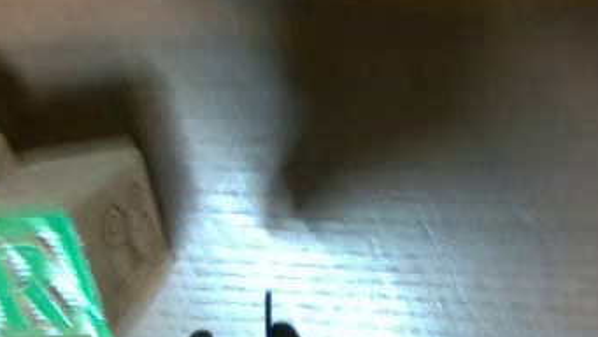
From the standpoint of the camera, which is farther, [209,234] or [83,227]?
[209,234]

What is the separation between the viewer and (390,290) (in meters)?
0.12

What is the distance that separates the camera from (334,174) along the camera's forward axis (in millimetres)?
110

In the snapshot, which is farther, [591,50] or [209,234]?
[209,234]

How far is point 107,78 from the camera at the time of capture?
10.9 cm

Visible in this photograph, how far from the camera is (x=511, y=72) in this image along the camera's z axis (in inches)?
3.93

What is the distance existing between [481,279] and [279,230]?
40 millimetres

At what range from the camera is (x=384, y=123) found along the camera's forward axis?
106 mm

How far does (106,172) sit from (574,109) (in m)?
0.08

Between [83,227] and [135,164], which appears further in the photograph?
[135,164]

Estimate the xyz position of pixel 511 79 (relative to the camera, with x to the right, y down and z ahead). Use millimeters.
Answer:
(35, -15, 100)

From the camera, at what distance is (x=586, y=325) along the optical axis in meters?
0.12

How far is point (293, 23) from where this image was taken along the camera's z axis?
101 millimetres

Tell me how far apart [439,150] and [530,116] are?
0.051 feet

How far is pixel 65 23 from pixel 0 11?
14 millimetres

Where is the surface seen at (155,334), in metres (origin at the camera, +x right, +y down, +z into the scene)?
(-0.034, 0.039, 0.130)

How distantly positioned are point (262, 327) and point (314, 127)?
4.7 centimetres

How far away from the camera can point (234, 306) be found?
0.407 feet

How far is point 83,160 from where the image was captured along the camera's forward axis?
0.11 meters

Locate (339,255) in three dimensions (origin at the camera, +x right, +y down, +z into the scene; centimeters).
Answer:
(0.8, 1.7, 11.6)
